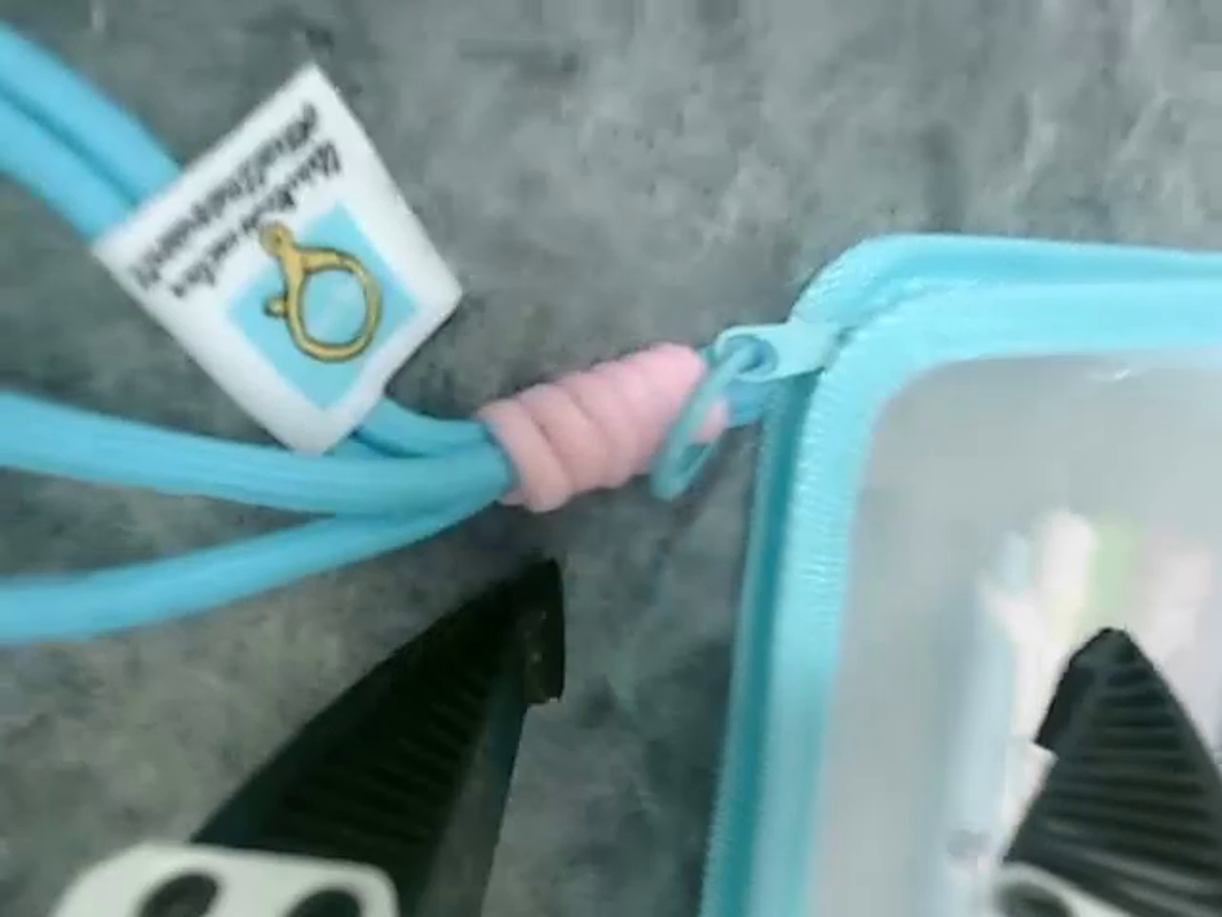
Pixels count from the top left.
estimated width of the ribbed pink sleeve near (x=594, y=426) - 17mm.
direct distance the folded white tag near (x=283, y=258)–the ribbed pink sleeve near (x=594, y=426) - 41mm.
